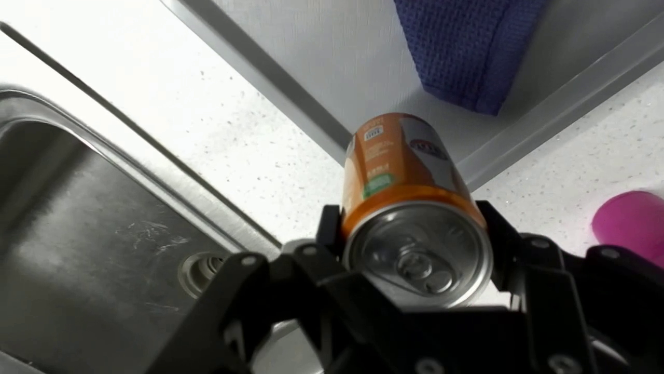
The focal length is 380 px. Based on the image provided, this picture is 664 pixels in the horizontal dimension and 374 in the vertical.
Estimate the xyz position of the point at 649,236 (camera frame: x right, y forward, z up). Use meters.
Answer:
(0.230, 0.277, -0.039)

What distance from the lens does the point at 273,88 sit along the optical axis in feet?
0.879

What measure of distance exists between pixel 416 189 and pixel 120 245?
543 millimetres

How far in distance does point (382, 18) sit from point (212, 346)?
23.4cm

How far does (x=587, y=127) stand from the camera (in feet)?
0.951

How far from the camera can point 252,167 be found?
323mm

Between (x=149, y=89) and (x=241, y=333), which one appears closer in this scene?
(x=241, y=333)

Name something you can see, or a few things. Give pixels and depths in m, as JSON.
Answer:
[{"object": "orange can", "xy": [415, 208], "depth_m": 0.133}]

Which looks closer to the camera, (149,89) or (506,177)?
(149,89)

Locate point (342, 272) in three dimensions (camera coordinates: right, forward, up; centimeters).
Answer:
(0.2, 10.7, -2.5)

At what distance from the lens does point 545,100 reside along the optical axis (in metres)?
0.279

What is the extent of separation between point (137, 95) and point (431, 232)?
261mm

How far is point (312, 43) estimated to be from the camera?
0.873 feet

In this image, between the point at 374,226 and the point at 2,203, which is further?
the point at 2,203

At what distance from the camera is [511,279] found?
126 mm

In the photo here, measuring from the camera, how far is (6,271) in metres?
0.543

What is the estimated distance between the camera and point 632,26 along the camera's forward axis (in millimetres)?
251

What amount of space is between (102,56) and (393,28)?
21.4 cm
